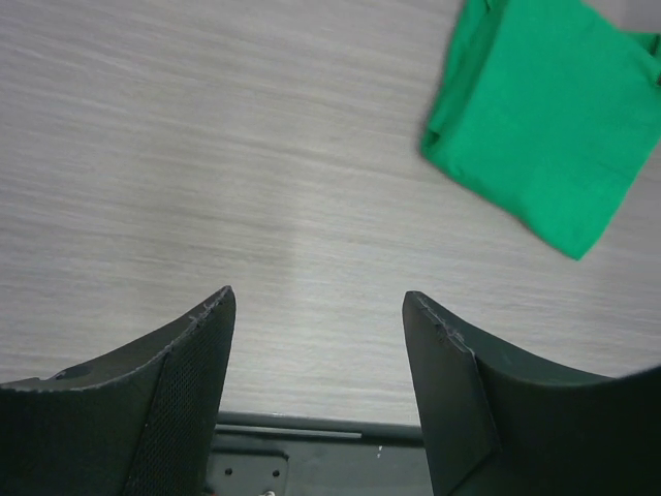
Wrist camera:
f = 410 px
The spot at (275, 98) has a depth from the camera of 0.340 meters.
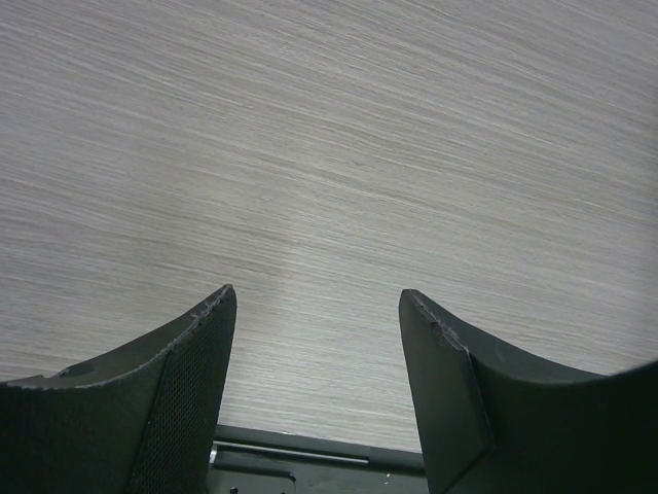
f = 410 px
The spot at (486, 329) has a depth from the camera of 0.393 meters.
